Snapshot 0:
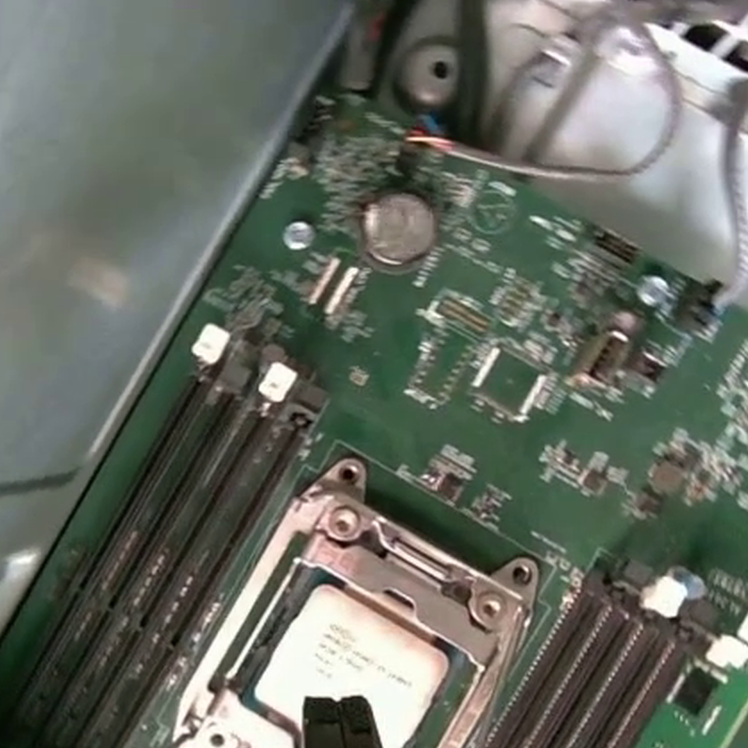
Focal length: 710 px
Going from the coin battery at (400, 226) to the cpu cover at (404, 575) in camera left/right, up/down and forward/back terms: 0.001m to the right, 0.096m down and 0.002m back.
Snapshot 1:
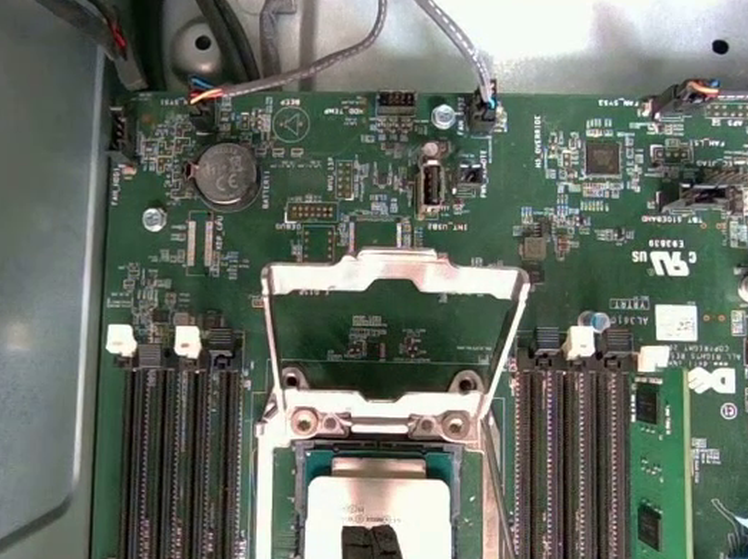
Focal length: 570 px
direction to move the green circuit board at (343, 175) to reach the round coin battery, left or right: left
